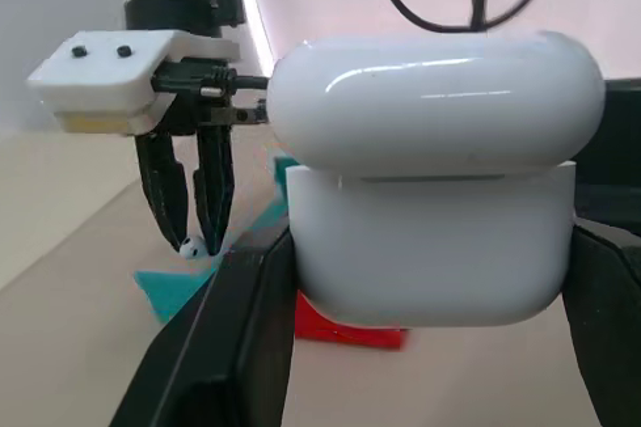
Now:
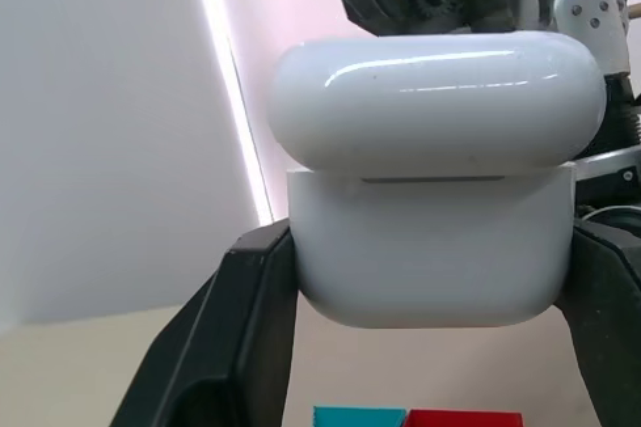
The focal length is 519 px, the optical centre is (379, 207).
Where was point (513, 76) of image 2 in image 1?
moved
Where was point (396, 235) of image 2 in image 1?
moved
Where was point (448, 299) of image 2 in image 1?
moved
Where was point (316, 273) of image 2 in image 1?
moved
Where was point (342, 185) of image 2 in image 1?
moved
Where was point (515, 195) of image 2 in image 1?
moved
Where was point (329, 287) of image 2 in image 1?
moved
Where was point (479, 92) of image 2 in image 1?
moved
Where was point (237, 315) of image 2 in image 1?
on the gripper
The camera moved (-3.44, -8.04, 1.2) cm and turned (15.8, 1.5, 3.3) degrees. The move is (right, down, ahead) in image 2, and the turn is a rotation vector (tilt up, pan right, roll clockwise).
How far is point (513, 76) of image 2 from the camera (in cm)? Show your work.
Match in image 1: it moved, so can't triangulate
Estimated depth ≈ 7.1 cm
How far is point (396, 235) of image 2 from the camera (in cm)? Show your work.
Match in image 1: it moved, so can't triangulate
Estimated depth ≈ 8.7 cm
